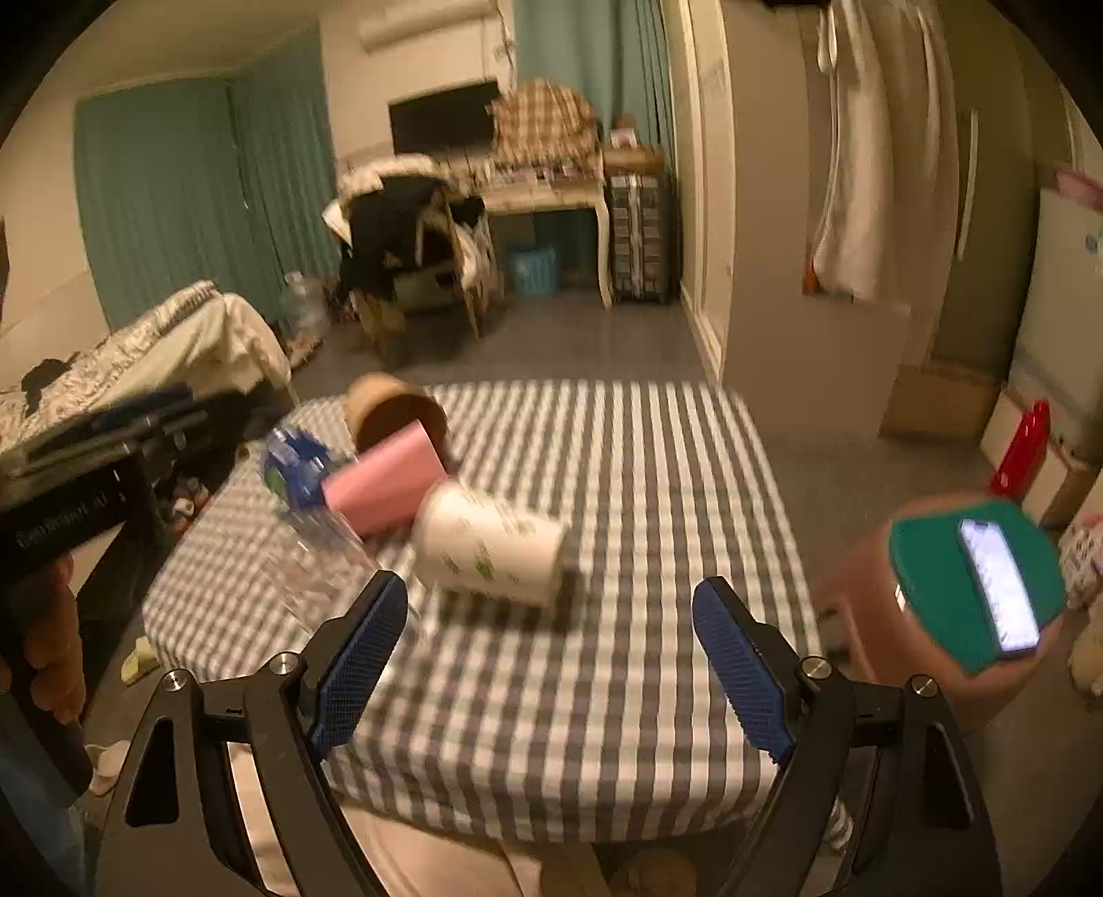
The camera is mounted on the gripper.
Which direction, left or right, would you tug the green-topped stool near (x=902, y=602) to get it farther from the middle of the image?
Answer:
right
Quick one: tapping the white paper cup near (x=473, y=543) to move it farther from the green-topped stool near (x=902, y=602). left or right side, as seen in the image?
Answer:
right
